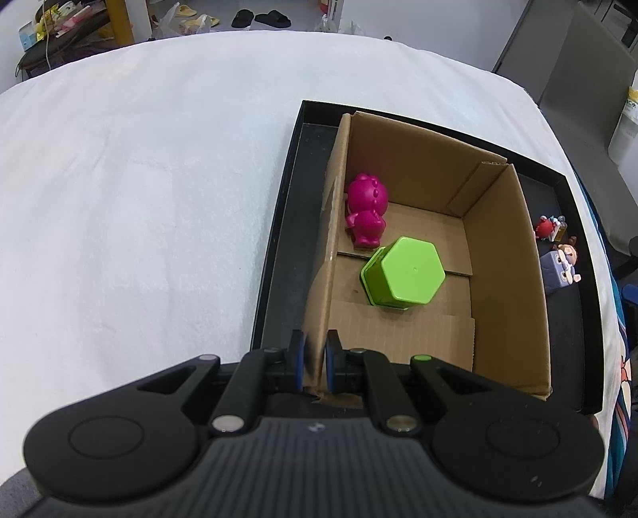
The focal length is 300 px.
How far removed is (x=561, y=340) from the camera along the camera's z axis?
252mm

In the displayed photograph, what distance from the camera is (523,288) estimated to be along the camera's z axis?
0.176 meters

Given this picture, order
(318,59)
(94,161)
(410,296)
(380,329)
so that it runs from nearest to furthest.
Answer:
(410,296) → (380,329) → (94,161) → (318,59)

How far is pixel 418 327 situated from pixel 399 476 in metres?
0.186

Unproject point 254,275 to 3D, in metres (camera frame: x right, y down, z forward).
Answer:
(-0.052, 0.008, 0.247)

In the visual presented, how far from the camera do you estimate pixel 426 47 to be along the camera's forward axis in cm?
114.9

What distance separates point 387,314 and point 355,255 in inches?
2.16

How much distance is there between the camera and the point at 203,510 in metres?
0.033

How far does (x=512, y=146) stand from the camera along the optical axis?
375mm

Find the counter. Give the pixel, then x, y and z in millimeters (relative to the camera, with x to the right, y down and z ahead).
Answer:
[139, 179], at (-196, -95, 278)

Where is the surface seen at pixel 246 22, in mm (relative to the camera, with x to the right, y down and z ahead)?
(-397, -1376, 1232)

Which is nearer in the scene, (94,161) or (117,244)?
(117,244)

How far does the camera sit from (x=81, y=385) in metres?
0.189

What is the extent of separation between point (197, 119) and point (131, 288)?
226mm

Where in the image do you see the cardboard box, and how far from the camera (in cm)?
[506,287], 19.7 cm

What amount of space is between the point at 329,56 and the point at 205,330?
45.9cm

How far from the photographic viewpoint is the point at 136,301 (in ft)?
0.743

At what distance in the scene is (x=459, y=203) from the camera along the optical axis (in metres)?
0.256

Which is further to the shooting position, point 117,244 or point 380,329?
point 117,244
